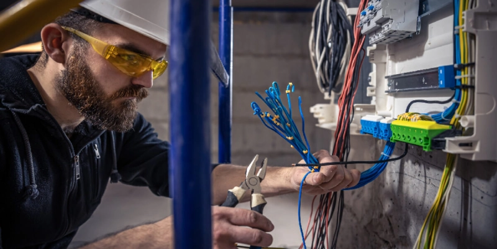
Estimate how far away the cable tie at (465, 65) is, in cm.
61.1
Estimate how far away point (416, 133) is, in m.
0.639
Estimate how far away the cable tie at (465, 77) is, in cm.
60.6
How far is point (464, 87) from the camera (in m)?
0.613
